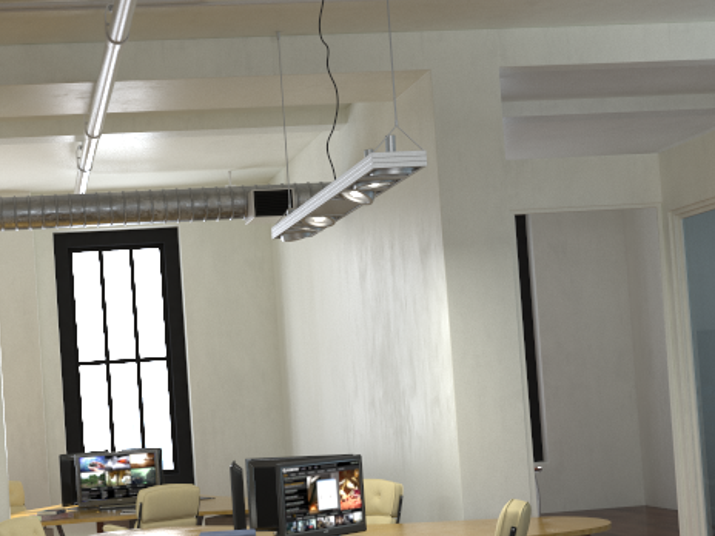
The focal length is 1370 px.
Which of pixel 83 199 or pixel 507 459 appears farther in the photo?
pixel 83 199

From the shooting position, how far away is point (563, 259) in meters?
18.3

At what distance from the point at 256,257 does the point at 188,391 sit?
1902mm

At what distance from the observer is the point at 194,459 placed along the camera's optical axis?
16866 millimetres

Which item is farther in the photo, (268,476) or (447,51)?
(447,51)

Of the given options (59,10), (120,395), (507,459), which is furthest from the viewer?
(120,395)

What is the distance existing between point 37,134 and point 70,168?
263cm

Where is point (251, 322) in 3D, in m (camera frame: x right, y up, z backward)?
(-1.34, -0.69, -17.21)

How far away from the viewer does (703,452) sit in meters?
10.8

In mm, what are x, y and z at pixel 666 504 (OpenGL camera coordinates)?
(3836, -2987, -17639)

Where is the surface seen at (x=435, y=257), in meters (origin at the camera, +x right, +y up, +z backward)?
(0.59, 0.07, -10.84)

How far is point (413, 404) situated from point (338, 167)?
3136 mm

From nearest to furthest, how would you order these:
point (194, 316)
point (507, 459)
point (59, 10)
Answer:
point (59, 10)
point (507, 459)
point (194, 316)

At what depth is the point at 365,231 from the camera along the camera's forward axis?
1285 centimetres

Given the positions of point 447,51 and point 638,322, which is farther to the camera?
point 638,322

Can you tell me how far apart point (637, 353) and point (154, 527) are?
9.31 m

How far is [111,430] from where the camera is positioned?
17.0 meters

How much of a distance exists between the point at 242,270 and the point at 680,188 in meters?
7.55

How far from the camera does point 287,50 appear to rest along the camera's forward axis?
414 inches

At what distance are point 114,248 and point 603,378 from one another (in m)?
6.56

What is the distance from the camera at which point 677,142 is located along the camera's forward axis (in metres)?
17.1

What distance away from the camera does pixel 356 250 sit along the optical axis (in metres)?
13.2

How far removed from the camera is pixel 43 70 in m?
10.0
